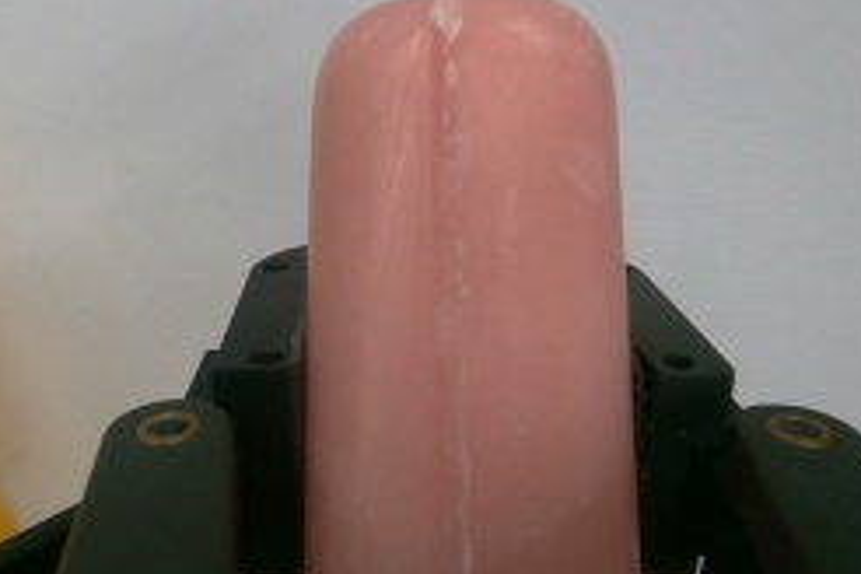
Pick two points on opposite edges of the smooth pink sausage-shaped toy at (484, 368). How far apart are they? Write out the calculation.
Real span ≈ 3.3 cm
Opposite edges: (308, 371), (626, 366)
Span in pixels = √((626 - 308)² + (371 - 366)²) = 318 px
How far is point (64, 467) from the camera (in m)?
0.171
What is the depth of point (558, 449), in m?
0.073
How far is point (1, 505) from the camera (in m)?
0.165
